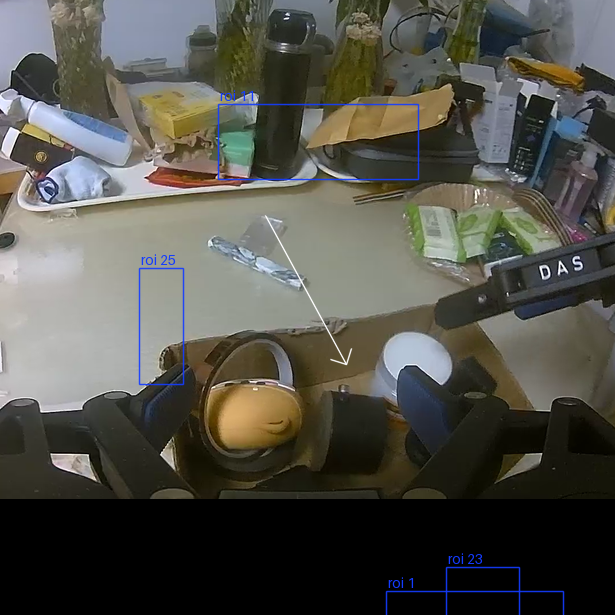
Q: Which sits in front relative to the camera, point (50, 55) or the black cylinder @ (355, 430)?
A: The black cylinder @ (355, 430).
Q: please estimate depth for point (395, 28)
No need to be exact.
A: 1137 millimetres.
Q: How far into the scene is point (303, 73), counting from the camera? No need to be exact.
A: 528 millimetres.
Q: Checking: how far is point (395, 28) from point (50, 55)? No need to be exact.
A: 993 millimetres.
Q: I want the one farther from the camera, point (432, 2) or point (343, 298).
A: Point (432, 2).
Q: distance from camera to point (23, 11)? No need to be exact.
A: 828 millimetres.
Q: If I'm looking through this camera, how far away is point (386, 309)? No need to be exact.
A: 430 millimetres.
